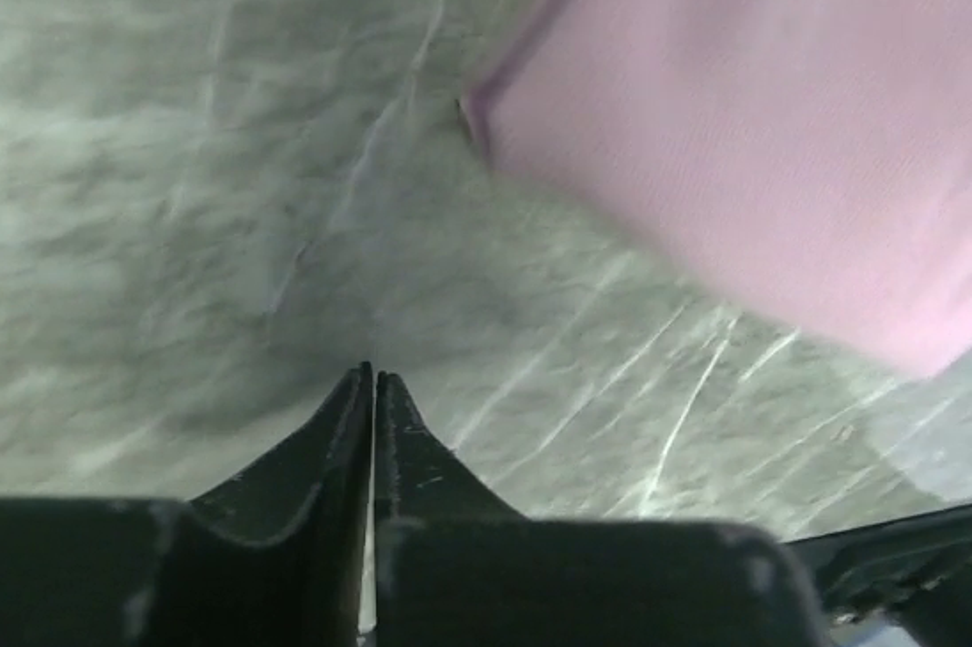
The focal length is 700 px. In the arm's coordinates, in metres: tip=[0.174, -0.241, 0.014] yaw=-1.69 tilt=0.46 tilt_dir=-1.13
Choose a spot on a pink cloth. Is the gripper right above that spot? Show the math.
Pink cloth: pixel (736, 71)
Spot straight below the gripper: (364, 366)
Offset right in the picture ≈ 0.081 m
Offset up in the picture ≈ 0.058 m
Picture right, in the arm's axes = (cos(yaw), sin(yaw)) = (cos(-1.69), sin(-1.69)) = (-0.119, -0.993)
Picture up, in the arm's axes = (-sin(yaw), cos(yaw)) = (0.993, -0.119)
Move = offset right × picture right + offset up × picture up = 0.081 × (-0.119, -0.993) + 0.058 × (0.993, -0.119) = (0.048, -0.087) m
Target = tip + move = (0.174, -0.241) + (0.048, -0.087) = (0.222, -0.328) m
Distance to move = √(0.048² + (-0.087)²) = 0.099 m
Lined up (within 0.02 m)? 0.099 ≥ 0.02, so no
